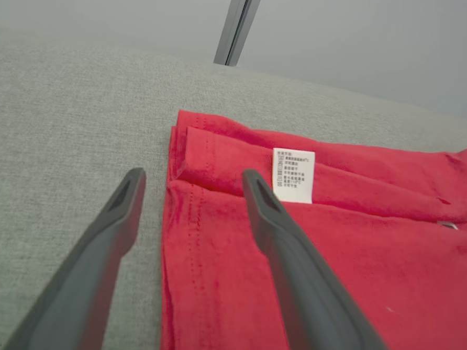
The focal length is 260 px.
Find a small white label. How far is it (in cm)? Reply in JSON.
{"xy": [292, 161], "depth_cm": 15.3}
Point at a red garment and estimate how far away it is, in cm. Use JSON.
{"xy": [438, 280], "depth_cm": 14.1}
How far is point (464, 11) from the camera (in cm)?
57.5
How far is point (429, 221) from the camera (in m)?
0.175
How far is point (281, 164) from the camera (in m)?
0.153
